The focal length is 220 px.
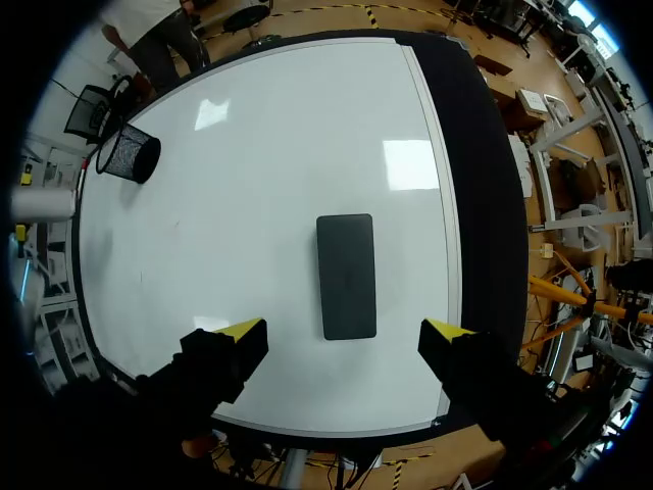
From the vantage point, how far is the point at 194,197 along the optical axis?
0.740ft

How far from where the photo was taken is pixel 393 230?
213 millimetres

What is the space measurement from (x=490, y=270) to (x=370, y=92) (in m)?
0.259

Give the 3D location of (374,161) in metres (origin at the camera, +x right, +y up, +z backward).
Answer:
(0.038, 0.089, -0.214)

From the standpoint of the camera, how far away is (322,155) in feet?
0.712

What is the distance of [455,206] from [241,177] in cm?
24.4

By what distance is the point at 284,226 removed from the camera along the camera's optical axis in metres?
0.219

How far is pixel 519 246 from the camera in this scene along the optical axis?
0.208 m

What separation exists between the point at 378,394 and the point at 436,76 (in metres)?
0.432

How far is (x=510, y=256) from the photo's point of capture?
0.208m

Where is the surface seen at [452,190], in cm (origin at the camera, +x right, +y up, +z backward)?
(12.5, 6.1, -21.0)

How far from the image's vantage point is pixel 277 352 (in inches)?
8.65

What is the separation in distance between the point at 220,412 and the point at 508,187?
0.536 metres

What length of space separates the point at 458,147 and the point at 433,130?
0.038m

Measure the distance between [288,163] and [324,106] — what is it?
0.085 metres

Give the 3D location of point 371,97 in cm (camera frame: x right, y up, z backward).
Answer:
(4.0, 18.0, -21.5)

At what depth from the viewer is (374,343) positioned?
214mm

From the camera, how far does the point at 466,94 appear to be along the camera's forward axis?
20.9cm
